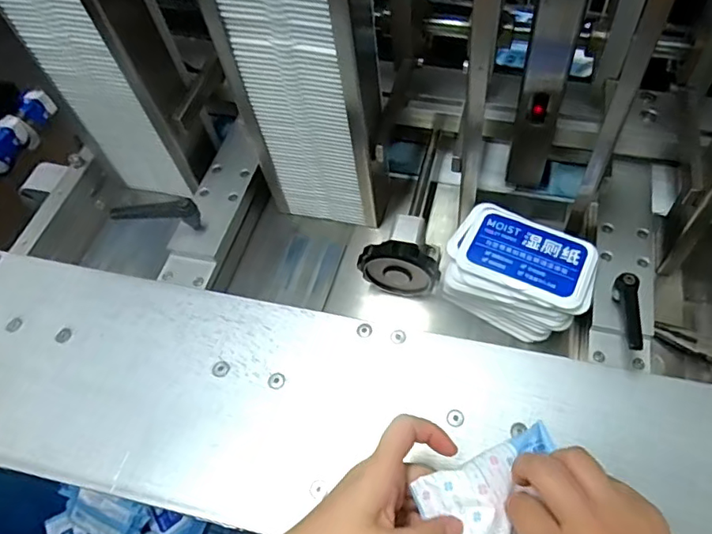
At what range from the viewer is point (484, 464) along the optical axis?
359 mm

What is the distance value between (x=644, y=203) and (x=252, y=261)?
0.405 metres

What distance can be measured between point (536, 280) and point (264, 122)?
27.6 cm

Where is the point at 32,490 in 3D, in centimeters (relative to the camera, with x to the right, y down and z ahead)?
(-69.5, 48.1, 123.6)

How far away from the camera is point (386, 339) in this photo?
1.546 ft

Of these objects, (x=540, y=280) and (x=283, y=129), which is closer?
(x=540, y=280)

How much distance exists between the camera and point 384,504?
31.8cm

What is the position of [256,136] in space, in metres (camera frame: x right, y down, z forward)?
(-0.092, -0.122, 0.519)

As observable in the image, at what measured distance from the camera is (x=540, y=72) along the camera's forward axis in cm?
46.0

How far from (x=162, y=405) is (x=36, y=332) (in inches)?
5.71

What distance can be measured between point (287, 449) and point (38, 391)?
8.67 inches

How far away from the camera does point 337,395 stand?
45.4cm

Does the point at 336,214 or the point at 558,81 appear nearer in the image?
the point at 558,81

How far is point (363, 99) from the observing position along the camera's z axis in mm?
454

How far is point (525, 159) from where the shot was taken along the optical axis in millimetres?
549

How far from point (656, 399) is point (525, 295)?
0.130 meters

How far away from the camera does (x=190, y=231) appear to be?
0.550m

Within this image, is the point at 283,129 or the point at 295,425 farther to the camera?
the point at 283,129

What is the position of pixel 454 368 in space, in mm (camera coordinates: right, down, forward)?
(83, 85, 453)

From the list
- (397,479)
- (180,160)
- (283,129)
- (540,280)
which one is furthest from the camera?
(180,160)

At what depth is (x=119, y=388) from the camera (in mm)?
472

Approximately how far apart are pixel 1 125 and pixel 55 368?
2.404ft

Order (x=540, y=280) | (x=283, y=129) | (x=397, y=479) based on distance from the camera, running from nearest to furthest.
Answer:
(x=397, y=479) < (x=540, y=280) < (x=283, y=129)
